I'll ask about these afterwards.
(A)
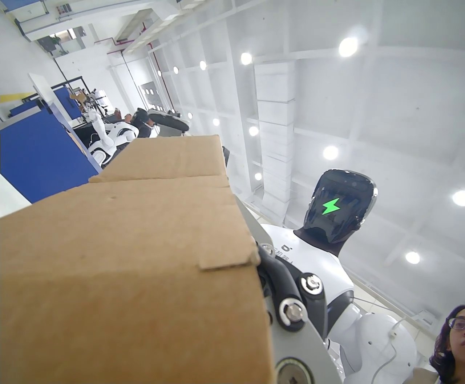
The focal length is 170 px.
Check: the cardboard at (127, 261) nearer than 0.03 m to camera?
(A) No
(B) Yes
A

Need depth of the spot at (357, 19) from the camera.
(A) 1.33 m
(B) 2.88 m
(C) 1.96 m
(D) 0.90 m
B

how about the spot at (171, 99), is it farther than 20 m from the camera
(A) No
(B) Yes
A

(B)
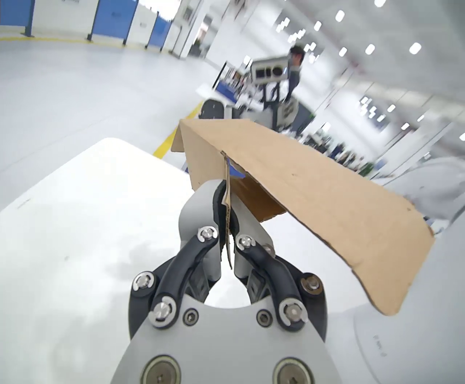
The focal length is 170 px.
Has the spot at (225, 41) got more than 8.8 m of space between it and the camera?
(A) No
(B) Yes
A

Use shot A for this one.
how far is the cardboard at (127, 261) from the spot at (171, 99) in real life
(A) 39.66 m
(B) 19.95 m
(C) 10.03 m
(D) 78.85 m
C

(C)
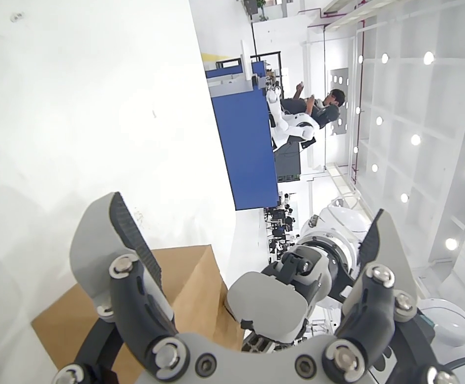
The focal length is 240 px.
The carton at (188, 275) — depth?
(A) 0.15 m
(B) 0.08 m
A

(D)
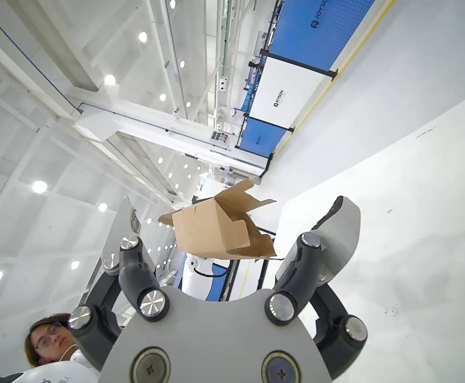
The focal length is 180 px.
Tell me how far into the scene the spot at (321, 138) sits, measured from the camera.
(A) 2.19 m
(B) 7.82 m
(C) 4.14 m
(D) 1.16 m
A

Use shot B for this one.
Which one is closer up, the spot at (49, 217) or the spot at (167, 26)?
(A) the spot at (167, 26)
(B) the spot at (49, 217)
B

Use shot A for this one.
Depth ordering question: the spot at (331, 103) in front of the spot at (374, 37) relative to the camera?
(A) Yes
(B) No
B

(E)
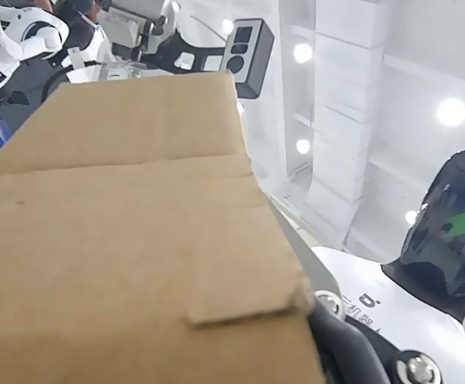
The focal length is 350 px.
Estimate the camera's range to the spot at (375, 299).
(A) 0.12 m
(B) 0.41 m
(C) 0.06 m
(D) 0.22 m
B

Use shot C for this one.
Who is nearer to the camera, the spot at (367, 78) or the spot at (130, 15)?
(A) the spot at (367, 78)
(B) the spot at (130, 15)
B

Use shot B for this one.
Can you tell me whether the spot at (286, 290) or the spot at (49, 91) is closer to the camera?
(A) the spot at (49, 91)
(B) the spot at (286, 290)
B

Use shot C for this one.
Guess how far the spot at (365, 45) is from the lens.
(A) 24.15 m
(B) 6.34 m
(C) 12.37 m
B

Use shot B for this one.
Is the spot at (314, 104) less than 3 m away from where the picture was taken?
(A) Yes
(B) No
B

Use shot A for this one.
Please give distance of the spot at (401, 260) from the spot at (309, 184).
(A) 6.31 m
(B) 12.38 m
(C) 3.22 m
C

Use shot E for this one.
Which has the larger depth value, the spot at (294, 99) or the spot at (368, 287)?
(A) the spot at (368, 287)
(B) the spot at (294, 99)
B

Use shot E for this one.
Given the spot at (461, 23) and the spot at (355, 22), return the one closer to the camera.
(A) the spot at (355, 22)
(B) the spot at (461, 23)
B

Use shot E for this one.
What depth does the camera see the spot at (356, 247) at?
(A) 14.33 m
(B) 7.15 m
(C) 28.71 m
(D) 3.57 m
B

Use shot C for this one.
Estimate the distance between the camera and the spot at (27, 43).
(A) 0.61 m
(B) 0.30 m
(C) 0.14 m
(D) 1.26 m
C

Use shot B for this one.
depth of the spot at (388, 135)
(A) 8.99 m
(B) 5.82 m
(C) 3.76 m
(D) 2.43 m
B

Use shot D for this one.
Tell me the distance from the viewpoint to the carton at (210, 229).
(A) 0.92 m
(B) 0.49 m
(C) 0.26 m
C

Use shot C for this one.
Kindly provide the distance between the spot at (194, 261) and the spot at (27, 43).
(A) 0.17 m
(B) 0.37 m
A

